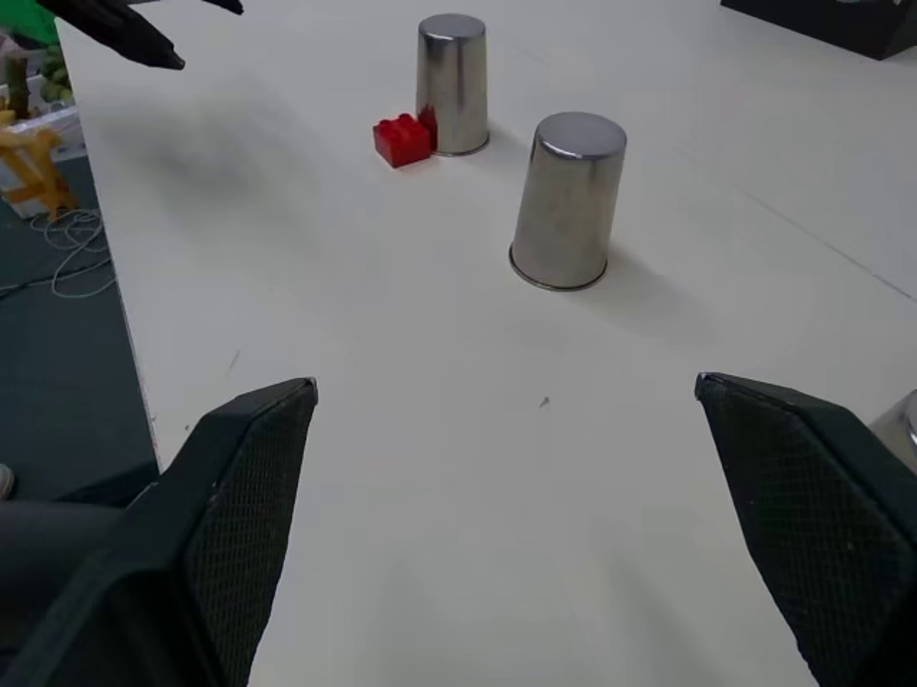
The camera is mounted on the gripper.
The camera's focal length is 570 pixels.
Is the red block at (403, 142)'s width bigger than 1 inch? Answer: yes
